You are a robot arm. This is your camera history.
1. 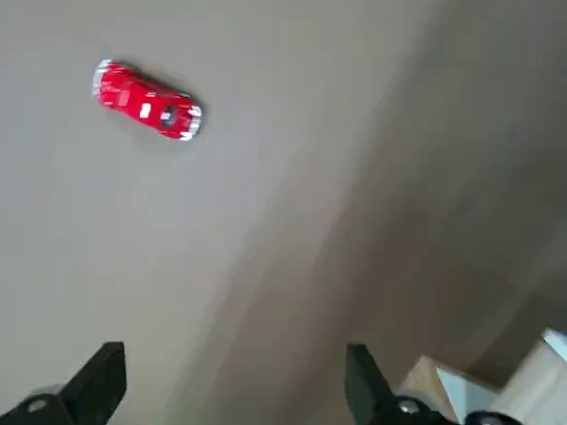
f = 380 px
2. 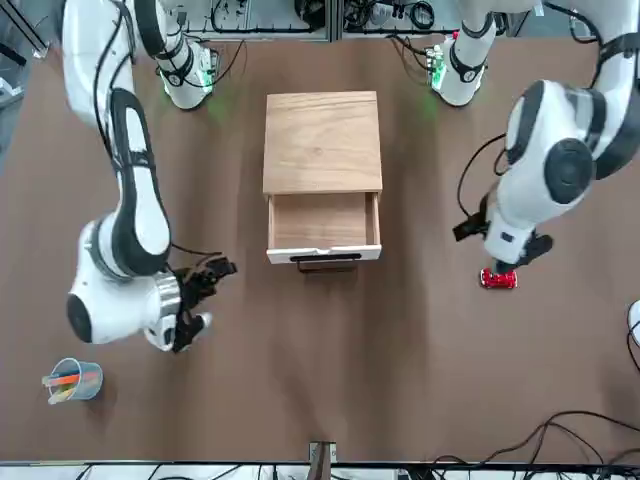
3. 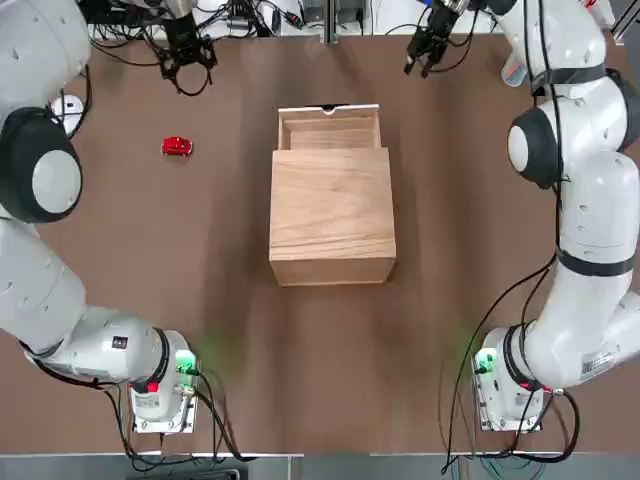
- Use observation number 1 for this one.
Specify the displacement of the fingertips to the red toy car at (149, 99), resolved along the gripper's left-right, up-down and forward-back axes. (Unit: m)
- Go 0.104 m to the left, 0.149 m up and 0.237 m forward.
